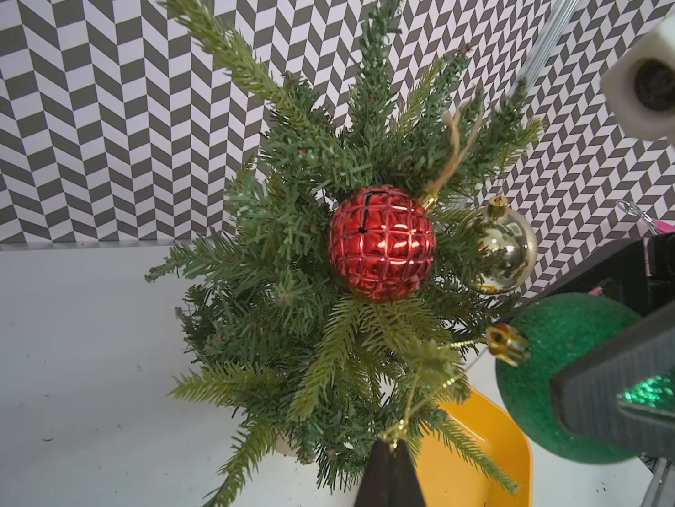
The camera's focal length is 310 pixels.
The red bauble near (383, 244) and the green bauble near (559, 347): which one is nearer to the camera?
the green bauble
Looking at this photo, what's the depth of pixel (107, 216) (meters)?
roughly 0.501 meters
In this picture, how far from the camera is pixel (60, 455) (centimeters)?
roughly 30.6 centimeters
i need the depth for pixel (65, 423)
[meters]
roughly 0.326 meters
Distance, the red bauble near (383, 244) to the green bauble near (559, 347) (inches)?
roughly 3.1 inches
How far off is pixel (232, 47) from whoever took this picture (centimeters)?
roughly 14.3 centimeters
